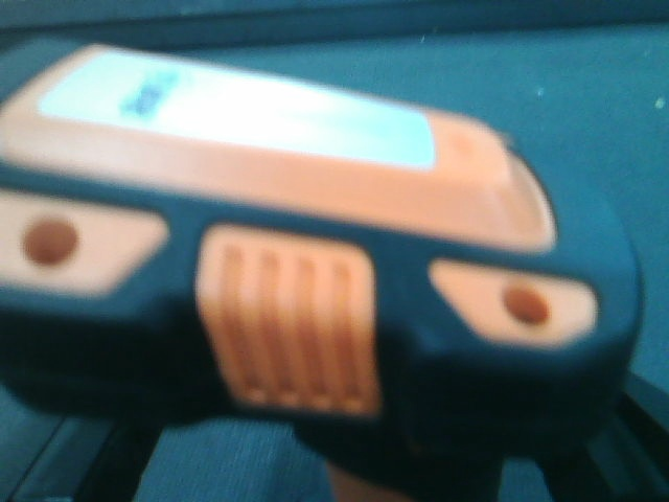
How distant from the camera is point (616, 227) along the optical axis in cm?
5.9

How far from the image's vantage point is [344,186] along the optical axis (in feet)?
0.183

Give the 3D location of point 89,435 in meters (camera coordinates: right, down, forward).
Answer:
(-0.032, 0.027, 0.070)

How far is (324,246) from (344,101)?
2.7 centimetres

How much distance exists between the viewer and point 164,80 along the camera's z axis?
0.066 metres

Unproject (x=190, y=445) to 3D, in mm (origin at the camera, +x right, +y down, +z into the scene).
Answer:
(-64, 97, 240)

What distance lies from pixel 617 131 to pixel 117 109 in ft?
1.459

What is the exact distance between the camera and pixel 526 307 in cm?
5.2

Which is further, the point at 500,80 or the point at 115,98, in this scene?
the point at 500,80

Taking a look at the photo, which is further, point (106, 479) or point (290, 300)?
point (106, 479)

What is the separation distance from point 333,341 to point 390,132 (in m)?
0.029

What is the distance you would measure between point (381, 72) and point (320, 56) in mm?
94

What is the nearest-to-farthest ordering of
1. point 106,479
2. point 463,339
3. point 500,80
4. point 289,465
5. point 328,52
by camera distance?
point 463,339
point 106,479
point 289,465
point 500,80
point 328,52

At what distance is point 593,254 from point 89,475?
0.217 feet

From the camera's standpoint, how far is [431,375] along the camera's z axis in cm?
4.8

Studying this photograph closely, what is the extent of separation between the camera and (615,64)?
520 mm

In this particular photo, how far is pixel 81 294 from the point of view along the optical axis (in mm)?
47

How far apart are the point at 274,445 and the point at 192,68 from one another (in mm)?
202

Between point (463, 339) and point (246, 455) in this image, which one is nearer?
point (463, 339)

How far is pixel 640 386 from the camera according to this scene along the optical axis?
7.4 centimetres

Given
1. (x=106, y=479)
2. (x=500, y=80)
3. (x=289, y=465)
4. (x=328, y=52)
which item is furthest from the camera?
(x=328, y=52)

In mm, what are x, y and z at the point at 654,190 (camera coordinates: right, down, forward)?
(218, -29, 352)

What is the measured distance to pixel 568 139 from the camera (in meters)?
0.415
